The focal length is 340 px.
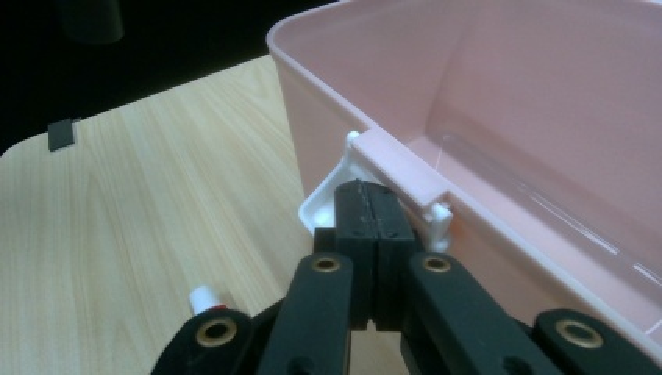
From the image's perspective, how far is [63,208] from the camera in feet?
0.854

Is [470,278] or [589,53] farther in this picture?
[589,53]

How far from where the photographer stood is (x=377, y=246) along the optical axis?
0.073 metres

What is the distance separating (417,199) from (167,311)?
7.12 inches

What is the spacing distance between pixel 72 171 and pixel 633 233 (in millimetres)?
416

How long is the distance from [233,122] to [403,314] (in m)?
0.283

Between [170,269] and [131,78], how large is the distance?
30.8 cm

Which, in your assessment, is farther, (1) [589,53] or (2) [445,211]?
(1) [589,53]

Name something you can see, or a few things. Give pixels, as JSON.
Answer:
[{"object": "white latch", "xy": [328, 200]}]

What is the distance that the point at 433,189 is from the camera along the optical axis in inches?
3.48

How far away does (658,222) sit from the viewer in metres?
0.192

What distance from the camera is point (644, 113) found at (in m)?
0.176

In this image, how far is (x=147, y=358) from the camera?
185 millimetres

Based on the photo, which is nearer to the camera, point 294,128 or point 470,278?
point 470,278

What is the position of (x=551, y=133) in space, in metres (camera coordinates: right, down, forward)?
(0.146, -0.035, 0.223)

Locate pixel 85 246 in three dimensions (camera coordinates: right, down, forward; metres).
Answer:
(-0.172, 0.041, 0.236)

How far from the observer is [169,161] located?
0.289 m

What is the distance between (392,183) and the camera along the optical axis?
84 mm
